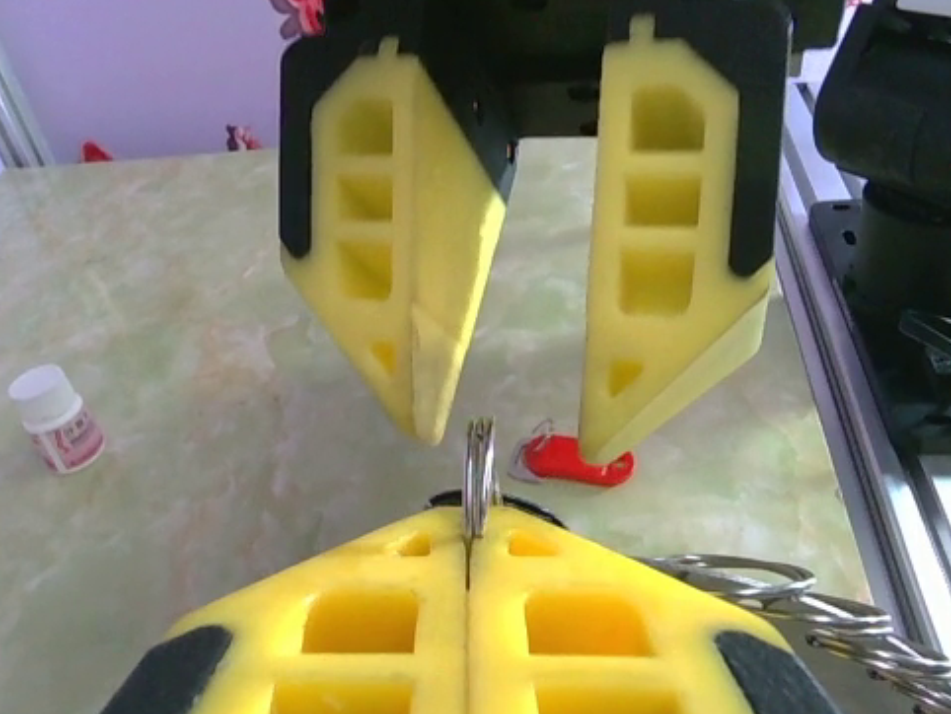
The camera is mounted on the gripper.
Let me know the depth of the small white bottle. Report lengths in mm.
381

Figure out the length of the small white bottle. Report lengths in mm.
55

